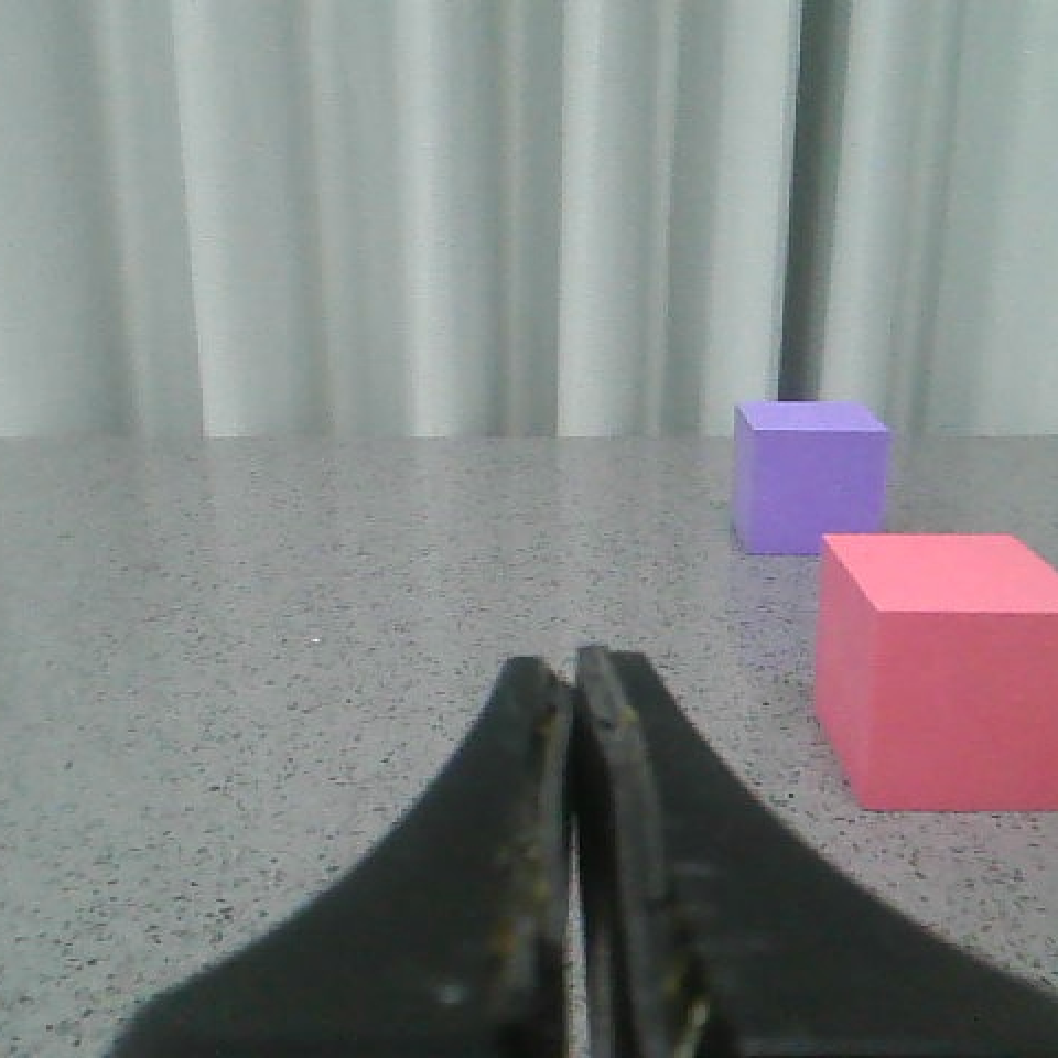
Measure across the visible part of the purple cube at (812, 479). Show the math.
True size ≈ 7.3 cm
Edge pixels: (812, 402), (812, 554)
Size in the image = 554 - 402 = 152 px
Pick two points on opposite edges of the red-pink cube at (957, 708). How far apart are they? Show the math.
True size ≈ 8.0 cm
Edge pixels: (956, 810), (960, 537)
Size in the image = sqrt((960 - 956)^2 + (810 - 537)^2) = 273 px
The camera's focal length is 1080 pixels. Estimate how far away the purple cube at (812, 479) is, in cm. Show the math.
Distance = focal length * true size / size in the image = 1080 * 7.3 / 152 = 51.9 cm
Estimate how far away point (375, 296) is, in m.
0.71
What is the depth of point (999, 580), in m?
0.30
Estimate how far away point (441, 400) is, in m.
0.71
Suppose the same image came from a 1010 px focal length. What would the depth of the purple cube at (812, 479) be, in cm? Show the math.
Distance = focal length * true size / size in the image = 1010 * 7.3 / 152 = 48.5 cm
